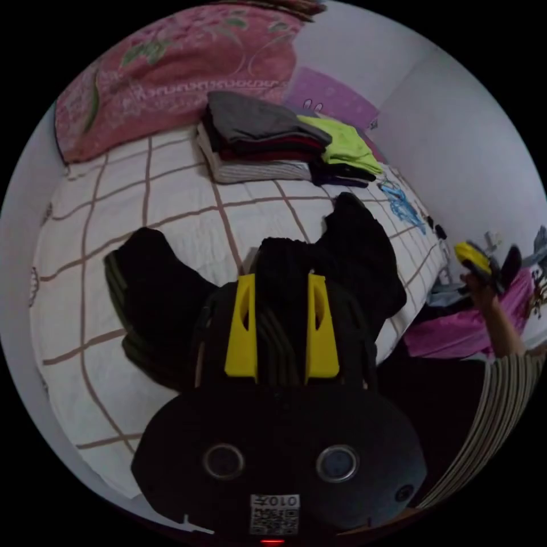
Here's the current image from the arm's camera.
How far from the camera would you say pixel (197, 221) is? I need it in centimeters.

34.8 centimeters

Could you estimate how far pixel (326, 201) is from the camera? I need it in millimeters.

564 millimeters

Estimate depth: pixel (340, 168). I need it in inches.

20.9 inches

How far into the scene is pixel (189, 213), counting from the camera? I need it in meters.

0.347 meters

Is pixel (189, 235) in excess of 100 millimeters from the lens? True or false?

true

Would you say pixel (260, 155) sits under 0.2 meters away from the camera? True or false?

false

